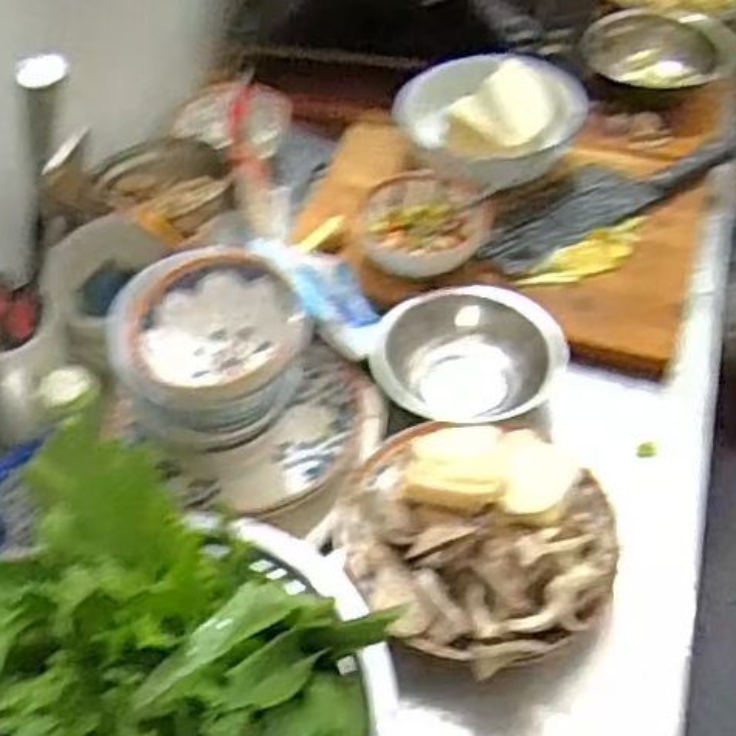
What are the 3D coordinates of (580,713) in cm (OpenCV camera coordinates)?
(14.3, 23.3, 63.9)

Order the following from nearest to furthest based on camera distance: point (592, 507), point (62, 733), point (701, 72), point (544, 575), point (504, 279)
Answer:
point (62, 733) < point (544, 575) < point (592, 507) < point (504, 279) < point (701, 72)

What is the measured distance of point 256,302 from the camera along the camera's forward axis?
0.675 m

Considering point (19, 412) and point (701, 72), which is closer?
point (19, 412)

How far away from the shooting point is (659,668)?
66.6 centimetres

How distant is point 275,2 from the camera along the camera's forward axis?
1.120 m

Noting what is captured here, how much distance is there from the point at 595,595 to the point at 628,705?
0.076 meters

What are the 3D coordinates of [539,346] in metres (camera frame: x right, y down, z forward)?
(0.142, -0.018, 0.799)

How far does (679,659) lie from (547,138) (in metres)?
0.509

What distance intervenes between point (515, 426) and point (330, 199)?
1.127 ft

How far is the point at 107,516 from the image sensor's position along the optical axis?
1.842 ft

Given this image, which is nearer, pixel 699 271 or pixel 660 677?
pixel 660 677

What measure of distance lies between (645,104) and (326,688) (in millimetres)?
817

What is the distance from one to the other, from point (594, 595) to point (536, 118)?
497mm

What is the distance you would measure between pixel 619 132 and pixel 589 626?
0.580 m

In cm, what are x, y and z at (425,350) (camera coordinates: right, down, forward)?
(4.9, -1.4, 81.9)

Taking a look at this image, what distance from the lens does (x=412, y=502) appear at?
27.79 inches

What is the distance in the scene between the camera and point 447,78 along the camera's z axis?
95.9cm

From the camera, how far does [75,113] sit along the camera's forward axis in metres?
0.872

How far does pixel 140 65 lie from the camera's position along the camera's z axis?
0.937 meters

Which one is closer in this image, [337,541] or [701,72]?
[337,541]

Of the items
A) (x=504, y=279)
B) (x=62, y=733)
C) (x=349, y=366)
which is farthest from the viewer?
(x=504, y=279)

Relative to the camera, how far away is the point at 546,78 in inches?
37.55
